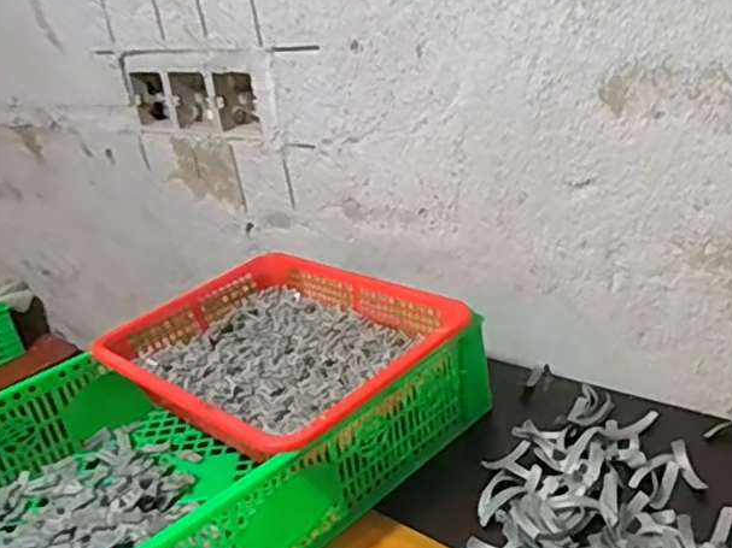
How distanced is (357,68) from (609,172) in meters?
0.284

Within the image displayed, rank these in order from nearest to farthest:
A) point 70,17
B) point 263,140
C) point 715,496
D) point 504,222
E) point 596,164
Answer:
1. point 715,496
2. point 596,164
3. point 504,222
4. point 263,140
5. point 70,17

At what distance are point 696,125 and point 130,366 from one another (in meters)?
0.508

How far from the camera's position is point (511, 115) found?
26.27 inches

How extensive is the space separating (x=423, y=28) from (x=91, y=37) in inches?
21.14

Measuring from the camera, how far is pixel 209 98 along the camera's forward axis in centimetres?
96.6

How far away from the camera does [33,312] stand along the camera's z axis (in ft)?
4.999

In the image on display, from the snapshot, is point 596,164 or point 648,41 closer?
point 648,41

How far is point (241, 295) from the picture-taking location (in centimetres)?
81.4

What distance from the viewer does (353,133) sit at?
2.650 ft

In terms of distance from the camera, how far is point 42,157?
51.51 inches

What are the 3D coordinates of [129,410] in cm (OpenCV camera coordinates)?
(-22.5, 13.1, 74.1)

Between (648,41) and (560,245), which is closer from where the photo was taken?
(648,41)

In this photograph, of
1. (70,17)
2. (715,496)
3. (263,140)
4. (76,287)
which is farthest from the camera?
(76,287)

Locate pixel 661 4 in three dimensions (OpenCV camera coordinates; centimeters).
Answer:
(21.9, -20.0, 54.5)

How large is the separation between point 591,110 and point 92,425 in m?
0.534

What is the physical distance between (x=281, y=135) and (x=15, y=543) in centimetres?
49.7

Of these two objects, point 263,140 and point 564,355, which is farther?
point 263,140

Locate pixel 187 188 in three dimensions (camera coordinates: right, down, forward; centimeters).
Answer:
(-23.7, -11.4, 103.9)

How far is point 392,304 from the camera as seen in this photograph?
2.397 feet

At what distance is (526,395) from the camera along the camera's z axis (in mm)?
725

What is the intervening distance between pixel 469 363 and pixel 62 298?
1043mm

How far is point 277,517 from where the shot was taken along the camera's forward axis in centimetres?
54.3
